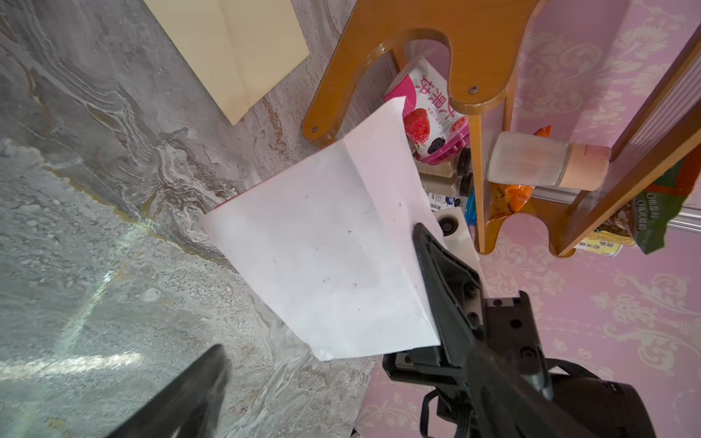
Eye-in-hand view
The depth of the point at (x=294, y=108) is 24.4 centimetres.
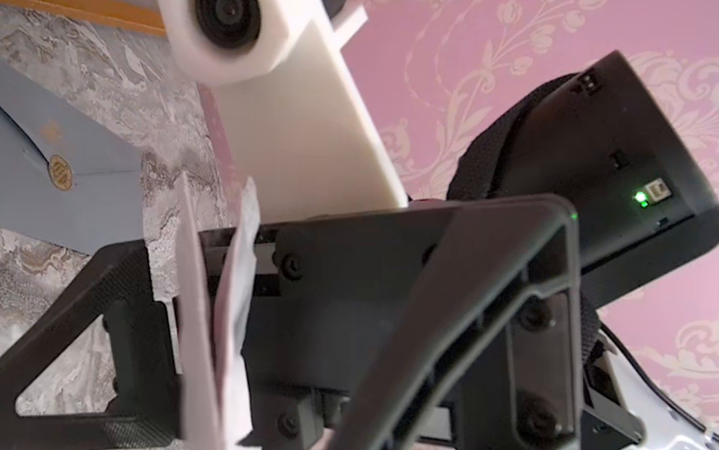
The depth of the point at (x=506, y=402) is 12.4 centimetres.
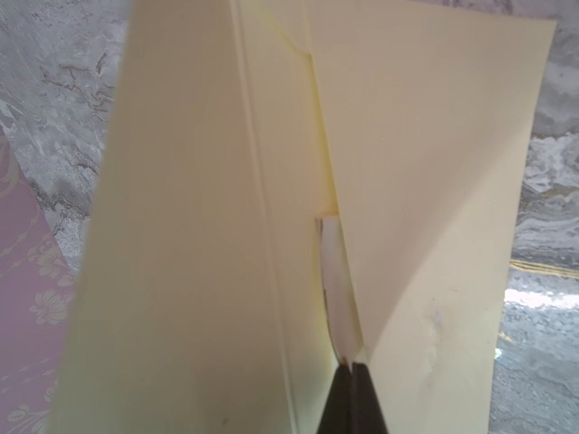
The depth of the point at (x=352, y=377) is 8.5 centimetres.
